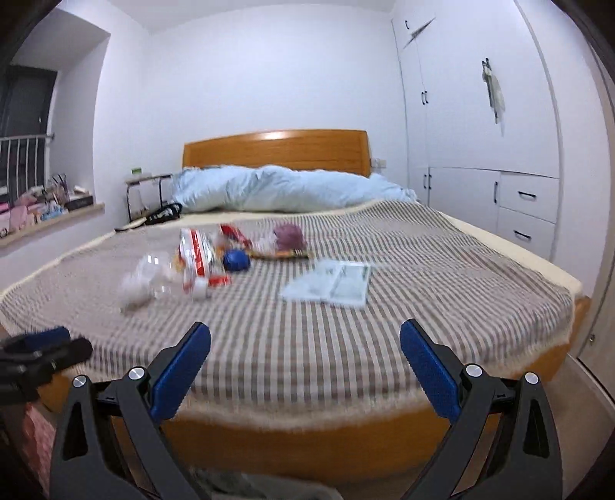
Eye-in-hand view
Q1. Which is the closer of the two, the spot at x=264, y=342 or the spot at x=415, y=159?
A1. spot at x=264, y=342

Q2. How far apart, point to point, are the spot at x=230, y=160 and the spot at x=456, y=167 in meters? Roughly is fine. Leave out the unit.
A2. 1.9

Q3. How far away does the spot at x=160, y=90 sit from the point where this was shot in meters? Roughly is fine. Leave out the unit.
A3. 1.7

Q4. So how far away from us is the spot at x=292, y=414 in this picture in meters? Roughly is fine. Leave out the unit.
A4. 0.2

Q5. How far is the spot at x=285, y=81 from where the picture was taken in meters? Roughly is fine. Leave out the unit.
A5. 1.8

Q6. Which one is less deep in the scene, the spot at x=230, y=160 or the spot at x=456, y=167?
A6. spot at x=456, y=167

